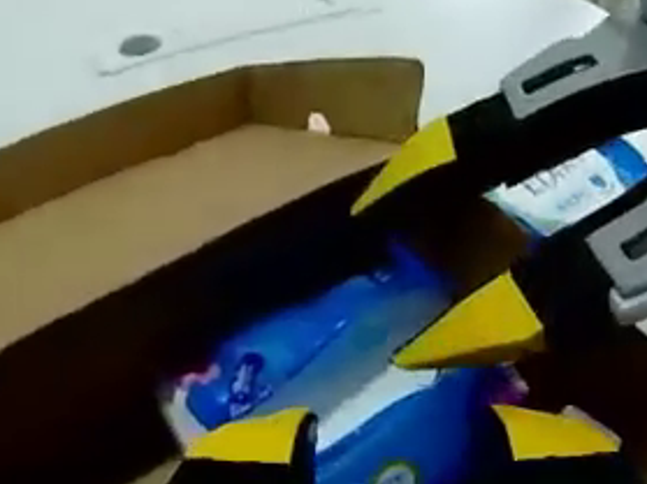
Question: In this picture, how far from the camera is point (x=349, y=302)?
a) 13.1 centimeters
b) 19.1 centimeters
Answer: b) 19.1 centimeters

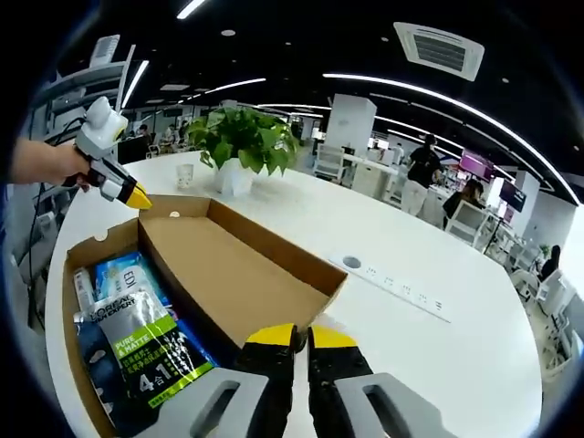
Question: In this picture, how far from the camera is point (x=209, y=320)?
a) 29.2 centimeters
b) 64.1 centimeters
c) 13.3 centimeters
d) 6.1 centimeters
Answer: c) 13.3 centimeters

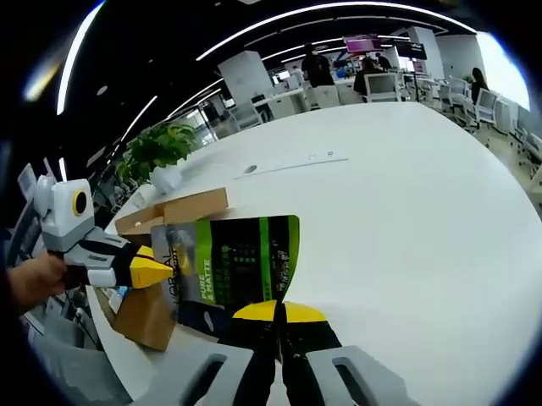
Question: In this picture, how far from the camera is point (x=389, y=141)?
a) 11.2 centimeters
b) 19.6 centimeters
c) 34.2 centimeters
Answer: c) 34.2 centimeters

